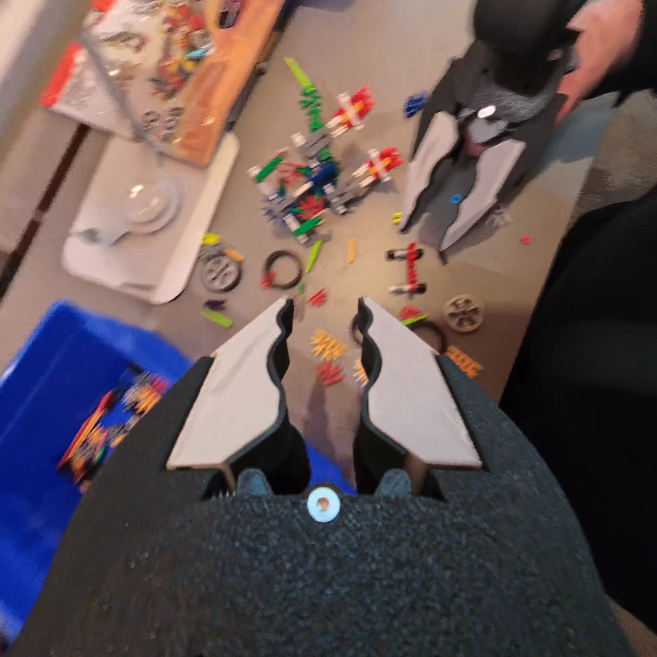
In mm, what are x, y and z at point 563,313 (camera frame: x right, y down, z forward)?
(214, -14, 251)

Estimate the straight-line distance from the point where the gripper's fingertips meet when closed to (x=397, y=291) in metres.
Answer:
0.165

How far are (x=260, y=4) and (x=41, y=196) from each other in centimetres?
36.3

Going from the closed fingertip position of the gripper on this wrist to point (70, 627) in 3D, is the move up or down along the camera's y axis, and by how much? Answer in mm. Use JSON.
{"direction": "down", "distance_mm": 57}

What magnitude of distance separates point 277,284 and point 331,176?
0.128m

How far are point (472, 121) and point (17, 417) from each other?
47.7 cm

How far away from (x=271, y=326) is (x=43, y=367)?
0.885 ft

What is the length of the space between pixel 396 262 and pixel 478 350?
125 millimetres

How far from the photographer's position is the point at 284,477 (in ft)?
0.829

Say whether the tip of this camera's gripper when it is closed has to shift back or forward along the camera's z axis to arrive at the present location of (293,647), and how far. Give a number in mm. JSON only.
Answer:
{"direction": "back", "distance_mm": 115}

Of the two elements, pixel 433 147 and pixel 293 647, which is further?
pixel 433 147

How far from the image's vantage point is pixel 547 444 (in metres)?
0.242

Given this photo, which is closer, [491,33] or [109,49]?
[491,33]

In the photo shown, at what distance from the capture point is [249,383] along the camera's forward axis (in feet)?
0.272

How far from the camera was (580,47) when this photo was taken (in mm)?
202

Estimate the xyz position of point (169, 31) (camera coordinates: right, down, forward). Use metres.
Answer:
(-0.204, -0.383, 0.355)

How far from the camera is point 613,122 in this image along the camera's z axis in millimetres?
1233

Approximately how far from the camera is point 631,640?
0.996m

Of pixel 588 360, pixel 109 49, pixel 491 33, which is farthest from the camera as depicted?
pixel 109 49

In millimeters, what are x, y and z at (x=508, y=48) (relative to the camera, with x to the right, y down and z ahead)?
(93, -145, 143)

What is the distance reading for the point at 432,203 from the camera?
0.303 m

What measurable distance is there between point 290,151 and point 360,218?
12.0cm

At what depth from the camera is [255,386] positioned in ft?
0.268

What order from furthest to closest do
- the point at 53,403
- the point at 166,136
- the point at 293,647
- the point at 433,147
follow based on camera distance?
1. the point at 166,136
2. the point at 53,403
3. the point at 433,147
4. the point at 293,647

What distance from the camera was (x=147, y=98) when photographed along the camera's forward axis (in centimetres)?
35.1

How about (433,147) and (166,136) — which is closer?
(433,147)

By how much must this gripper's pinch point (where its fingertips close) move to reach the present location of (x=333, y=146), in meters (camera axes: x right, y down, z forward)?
(0.005, -0.197, 0.171)
